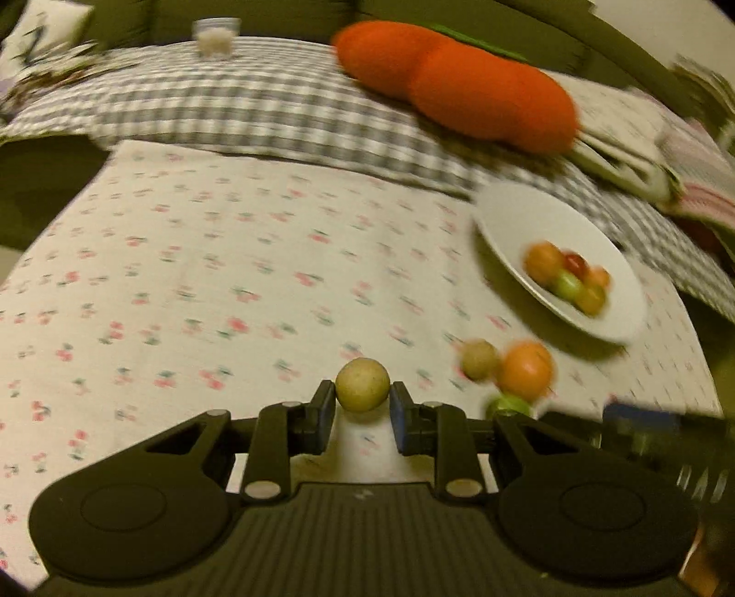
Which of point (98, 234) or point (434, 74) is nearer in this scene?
point (98, 234)

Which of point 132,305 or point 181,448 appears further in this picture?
point 132,305

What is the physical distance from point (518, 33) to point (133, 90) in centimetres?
84.5

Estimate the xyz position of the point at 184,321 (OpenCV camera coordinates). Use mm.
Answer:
(-119, 9, 207)

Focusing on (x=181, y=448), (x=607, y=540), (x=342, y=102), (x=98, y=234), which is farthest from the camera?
(x=342, y=102)

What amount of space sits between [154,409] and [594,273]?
14.72 inches

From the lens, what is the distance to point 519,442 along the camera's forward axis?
7.7cm

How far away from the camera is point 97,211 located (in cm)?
25.1

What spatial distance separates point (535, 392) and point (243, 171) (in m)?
0.335

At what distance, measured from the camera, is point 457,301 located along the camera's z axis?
26.6cm

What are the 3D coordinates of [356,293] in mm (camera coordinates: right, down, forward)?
(-5, -11, 250)

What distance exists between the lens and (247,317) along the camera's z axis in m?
0.221

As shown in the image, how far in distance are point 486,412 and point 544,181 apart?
32.8cm

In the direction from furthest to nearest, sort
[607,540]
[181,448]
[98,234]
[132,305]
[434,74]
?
[434,74] → [98,234] → [132,305] → [181,448] → [607,540]

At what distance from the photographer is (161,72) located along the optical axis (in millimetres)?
335

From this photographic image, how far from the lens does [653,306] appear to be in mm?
338

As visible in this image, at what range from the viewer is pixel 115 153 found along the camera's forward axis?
0.293 metres

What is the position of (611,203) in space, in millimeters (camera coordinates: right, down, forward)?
(452, -193, 484)

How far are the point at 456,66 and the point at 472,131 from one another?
7.9 centimetres

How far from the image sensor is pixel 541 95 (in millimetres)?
313

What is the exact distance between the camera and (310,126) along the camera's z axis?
0.333m

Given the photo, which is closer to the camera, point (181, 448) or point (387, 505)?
point (387, 505)

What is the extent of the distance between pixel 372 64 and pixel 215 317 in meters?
0.322
